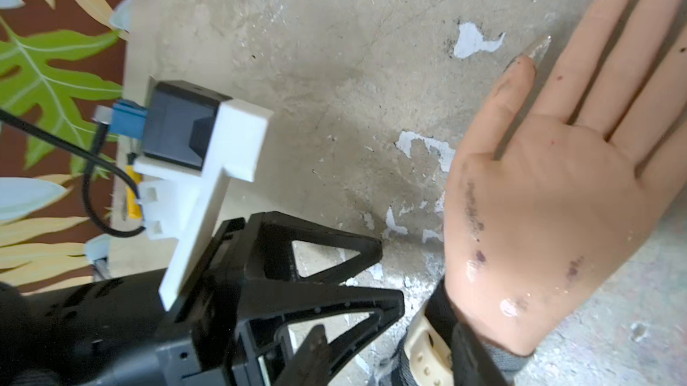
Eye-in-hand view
Input: How far in front of the tool tip does the cream strap sit along the approach axis, ignoring sideways offset? Reply in plain English.
Output: Measured along the approach axis, the fingertips are short of the cream strap by 3.1 centimeters.
Input: To get my fingers lined up with the cream strap, which way and how far do I move sideways? Reply in plain English.
Output: The left/right displacement of the cream strap relative to the tool tip is 1.8 centimeters right.
Input: vertical offset, wrist-cam image, gripper line to the cream strap
Reply in plain English.
Output: In the wrist camera image, the vertical offset of the cream strap from the gripper's pointing line is 4.9 centimeters down.
